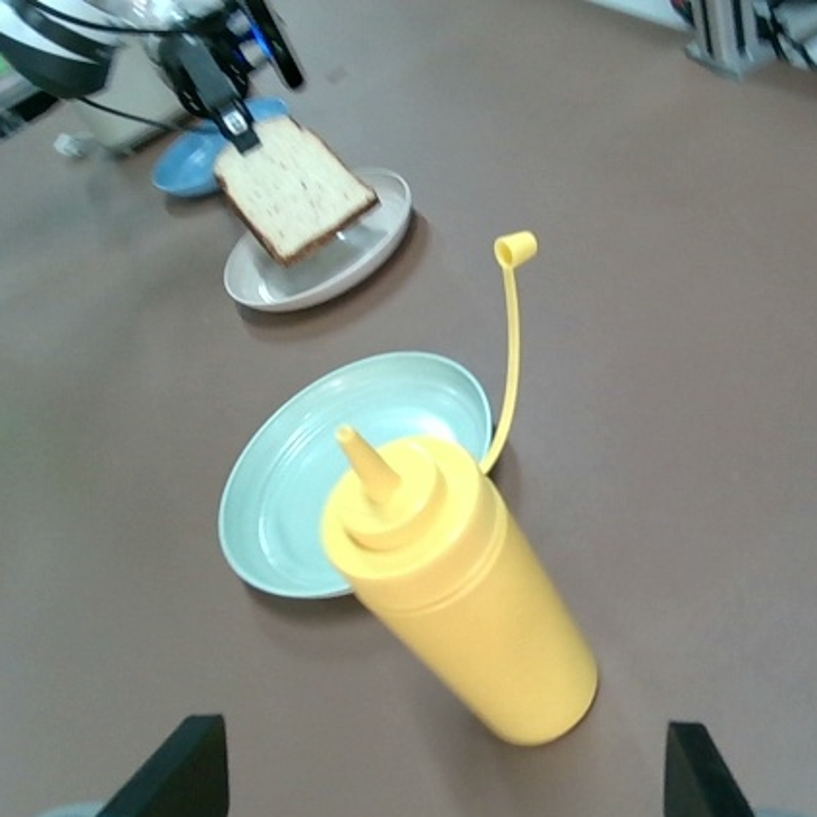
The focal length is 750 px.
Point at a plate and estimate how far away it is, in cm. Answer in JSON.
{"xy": [402, 394], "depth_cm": 53.5}
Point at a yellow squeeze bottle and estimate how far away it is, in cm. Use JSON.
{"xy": [423, 535], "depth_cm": 24.3}
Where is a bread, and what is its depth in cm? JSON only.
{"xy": [290, 188], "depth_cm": 65.8}
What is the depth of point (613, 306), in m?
0.536
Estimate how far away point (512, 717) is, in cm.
32.7
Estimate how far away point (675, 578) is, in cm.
38.7
